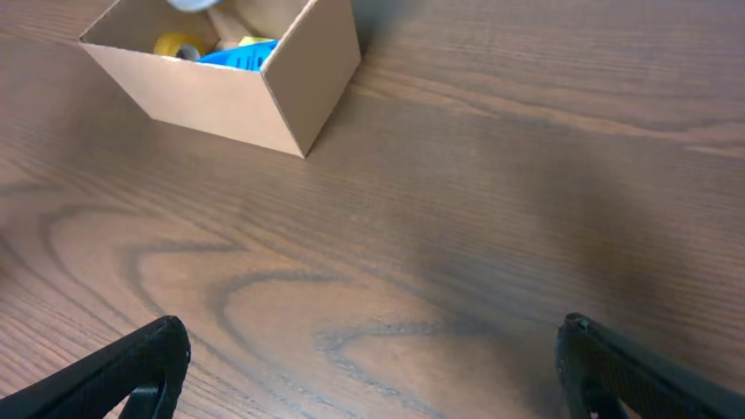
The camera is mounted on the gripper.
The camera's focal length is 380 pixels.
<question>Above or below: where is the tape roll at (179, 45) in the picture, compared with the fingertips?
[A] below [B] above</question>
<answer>B</answer>
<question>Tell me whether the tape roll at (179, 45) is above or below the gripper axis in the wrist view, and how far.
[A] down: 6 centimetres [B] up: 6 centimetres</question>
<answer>B</answer>
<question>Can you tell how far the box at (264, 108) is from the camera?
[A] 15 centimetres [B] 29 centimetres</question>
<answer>B</answer>
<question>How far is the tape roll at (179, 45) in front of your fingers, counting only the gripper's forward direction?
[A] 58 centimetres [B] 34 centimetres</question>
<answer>B</answer>
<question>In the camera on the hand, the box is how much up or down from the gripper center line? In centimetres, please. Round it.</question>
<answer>up: 2 centimetres</answer>
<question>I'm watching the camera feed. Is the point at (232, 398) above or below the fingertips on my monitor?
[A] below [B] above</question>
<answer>A</answer>
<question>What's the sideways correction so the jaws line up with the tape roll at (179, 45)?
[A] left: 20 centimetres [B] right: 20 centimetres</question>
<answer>A</answer>
